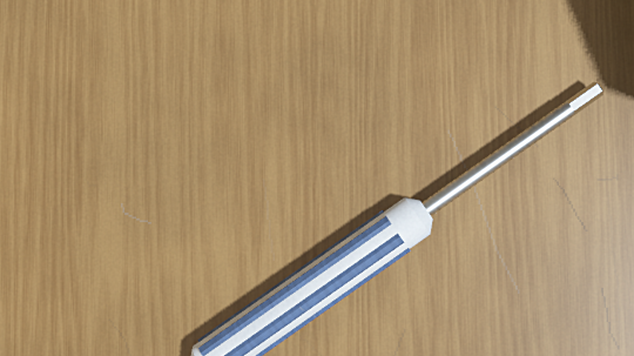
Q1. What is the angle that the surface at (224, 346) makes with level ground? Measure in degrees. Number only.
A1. 7

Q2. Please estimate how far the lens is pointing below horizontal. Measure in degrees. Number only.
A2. 85

